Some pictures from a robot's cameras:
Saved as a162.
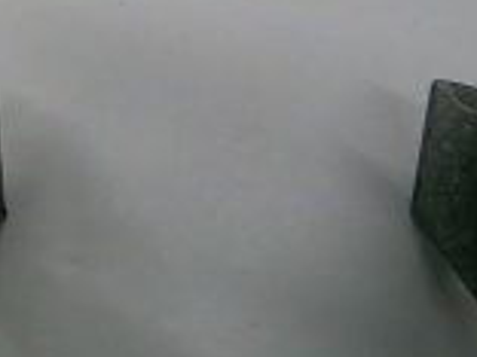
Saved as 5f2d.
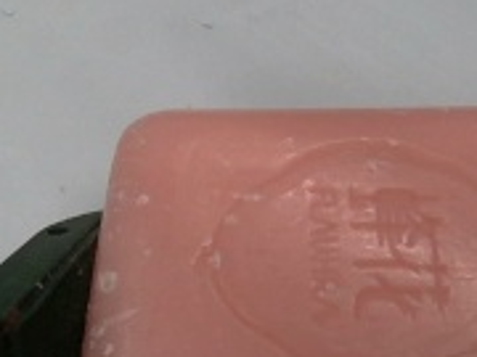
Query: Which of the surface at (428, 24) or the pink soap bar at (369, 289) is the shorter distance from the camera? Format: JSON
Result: {"result": "pink soap bar at (369, 289)"}
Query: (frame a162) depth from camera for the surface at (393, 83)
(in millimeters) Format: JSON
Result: {"result_mm": 120}
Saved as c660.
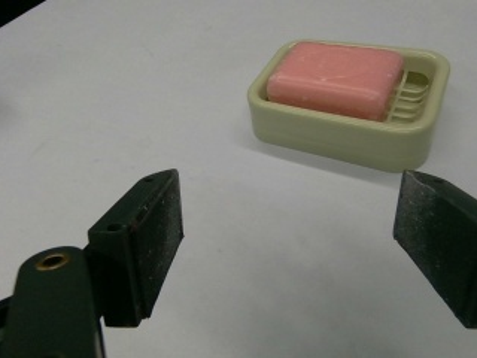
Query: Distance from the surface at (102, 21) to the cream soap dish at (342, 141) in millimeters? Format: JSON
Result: {"result_mm": 402}
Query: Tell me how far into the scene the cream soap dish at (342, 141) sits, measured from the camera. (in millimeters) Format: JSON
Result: {"result_mm": 197}
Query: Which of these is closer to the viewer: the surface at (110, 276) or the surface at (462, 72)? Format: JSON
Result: {"result": "surface at (110, 276)"}
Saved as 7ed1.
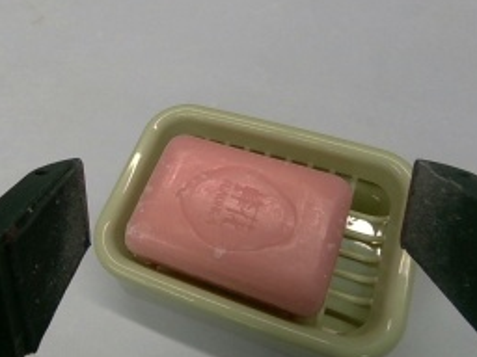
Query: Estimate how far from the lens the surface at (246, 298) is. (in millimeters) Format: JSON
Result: {"result_mm": 151}
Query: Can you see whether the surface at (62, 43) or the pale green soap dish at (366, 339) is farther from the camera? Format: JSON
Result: {"result": "surface at (62, 43)"}
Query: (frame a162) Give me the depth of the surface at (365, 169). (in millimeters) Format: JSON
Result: {"result_mm": 113}
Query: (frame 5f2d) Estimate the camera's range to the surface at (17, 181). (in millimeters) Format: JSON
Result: {"result_mm": 122}
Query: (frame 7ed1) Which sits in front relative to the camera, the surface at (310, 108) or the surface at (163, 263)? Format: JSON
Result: {"result": "surface at (163, 263)"}
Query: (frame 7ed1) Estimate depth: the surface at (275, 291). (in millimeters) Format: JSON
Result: {"result_mm": 141}
